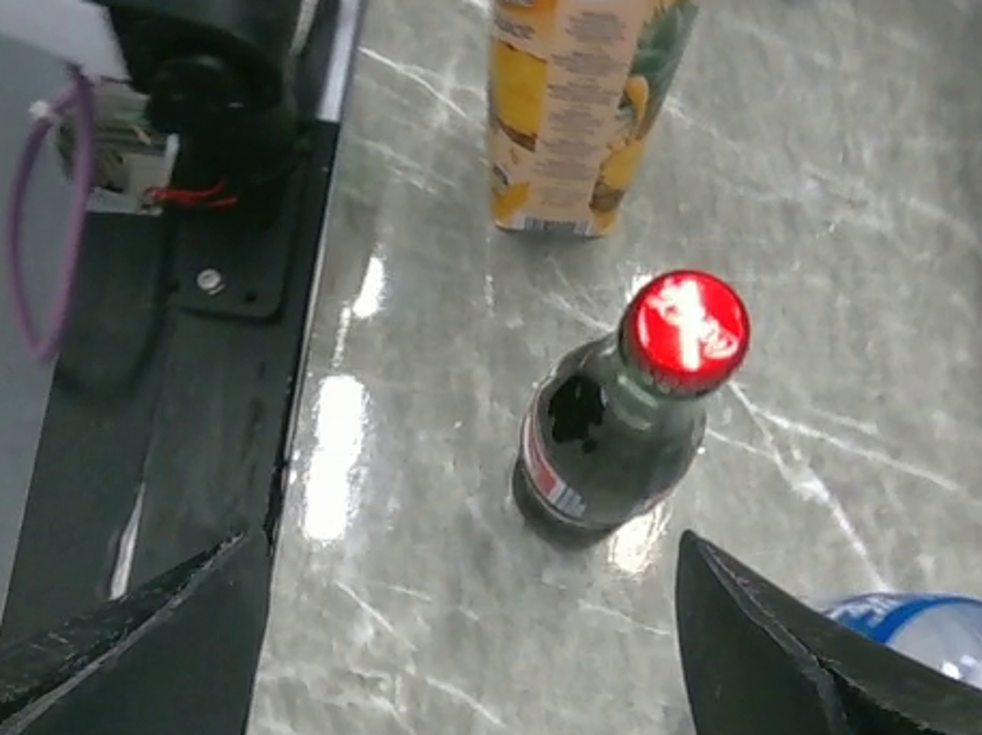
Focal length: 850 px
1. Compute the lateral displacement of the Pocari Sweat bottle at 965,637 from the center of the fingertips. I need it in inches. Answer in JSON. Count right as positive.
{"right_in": 5.5}
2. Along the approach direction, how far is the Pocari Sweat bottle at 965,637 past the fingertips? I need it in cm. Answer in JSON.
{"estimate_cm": 3.2}
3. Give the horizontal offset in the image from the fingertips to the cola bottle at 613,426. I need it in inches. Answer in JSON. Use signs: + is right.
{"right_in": 1.4}
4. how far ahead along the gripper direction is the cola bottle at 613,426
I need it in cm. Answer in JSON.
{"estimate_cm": 7.0}
